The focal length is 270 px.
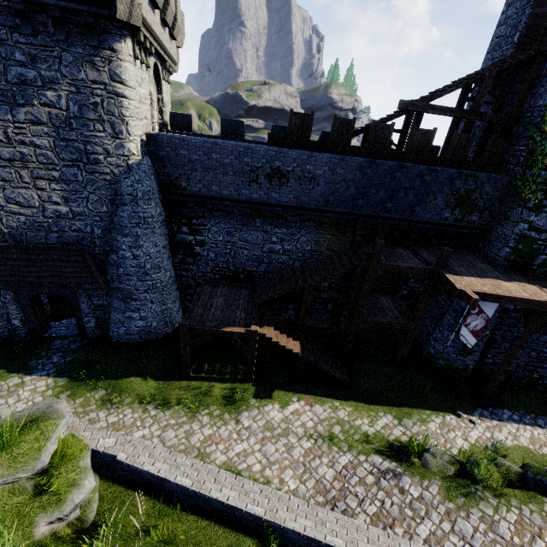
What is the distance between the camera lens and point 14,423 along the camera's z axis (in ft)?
17.4

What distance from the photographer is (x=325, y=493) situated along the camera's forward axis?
30.3ft

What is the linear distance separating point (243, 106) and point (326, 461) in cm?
8406

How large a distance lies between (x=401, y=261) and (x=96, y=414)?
14.8 metres

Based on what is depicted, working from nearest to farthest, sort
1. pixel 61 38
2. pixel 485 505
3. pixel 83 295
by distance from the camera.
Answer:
pixel 485 505 → pixel 61 38 → pixel 83 295

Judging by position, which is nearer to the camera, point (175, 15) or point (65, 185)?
point (65, 185)

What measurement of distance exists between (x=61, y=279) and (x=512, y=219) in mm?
21490

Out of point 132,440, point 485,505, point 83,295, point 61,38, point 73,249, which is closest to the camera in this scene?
point 132,440

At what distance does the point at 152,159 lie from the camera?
1306 cm

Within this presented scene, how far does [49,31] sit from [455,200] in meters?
18.1

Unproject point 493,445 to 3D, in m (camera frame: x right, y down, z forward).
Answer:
(9.20, 7.20, 11.43)

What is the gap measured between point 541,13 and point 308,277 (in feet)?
56.9

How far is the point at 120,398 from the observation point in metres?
11.9

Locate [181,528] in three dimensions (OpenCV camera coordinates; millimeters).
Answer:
(-1702, 4726, 5066)

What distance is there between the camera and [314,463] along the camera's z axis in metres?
10.1

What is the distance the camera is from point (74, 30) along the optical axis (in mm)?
9461

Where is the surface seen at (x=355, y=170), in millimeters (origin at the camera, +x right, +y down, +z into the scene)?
(3952, -4987, 13242)

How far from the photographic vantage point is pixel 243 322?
1223cm

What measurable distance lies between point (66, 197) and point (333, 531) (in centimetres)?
1457

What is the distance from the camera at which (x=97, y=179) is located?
11.7m

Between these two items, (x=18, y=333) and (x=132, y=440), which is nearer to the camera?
(x=132, y=440)

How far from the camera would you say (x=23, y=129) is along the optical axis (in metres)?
10.5

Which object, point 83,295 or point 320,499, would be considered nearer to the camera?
point 320,499
